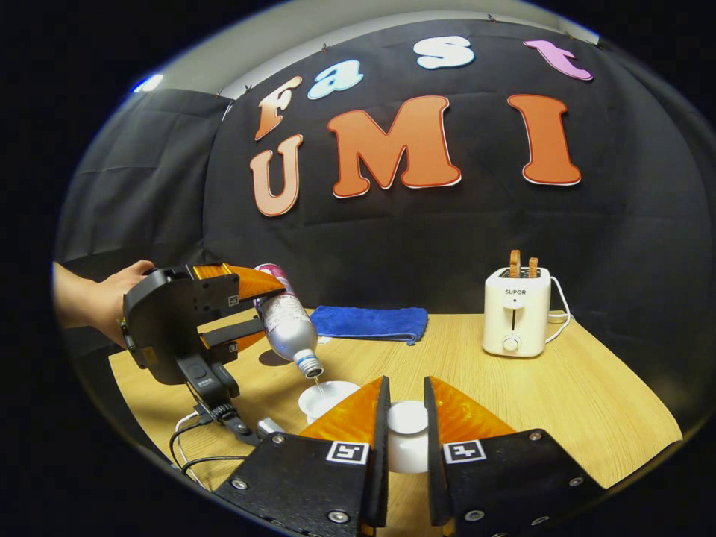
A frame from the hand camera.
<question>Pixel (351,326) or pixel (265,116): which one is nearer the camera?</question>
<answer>Pixel (351,326).</answer>
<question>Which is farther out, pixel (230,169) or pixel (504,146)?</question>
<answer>Pixel (230,169).</answer>
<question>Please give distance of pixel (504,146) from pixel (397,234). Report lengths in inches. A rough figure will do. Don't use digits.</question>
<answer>Fourteen inches.</answer>
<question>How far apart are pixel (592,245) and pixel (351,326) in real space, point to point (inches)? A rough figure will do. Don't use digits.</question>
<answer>Twenty-five inches.</answer>
